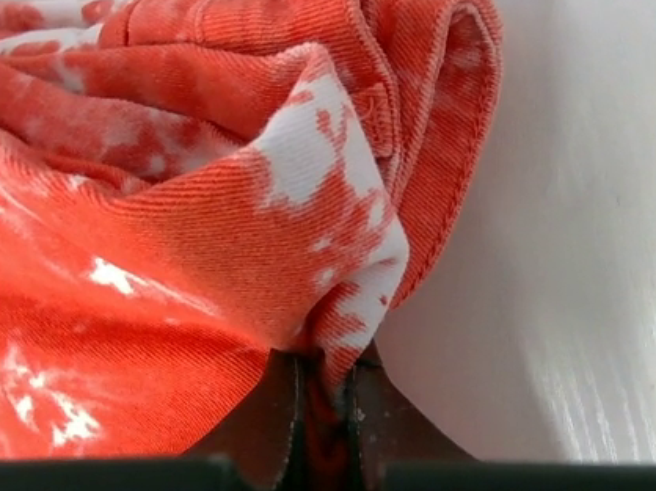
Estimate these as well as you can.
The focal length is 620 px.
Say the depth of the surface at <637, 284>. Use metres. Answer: 0.148 metres
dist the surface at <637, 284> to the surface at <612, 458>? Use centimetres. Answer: 4.7 centimetres
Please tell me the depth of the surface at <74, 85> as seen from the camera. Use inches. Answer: 6.1 inches
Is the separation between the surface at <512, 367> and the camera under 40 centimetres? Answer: yes
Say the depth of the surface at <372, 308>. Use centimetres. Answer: 12.3 centimetres
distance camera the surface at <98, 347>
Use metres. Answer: 0.158 metres
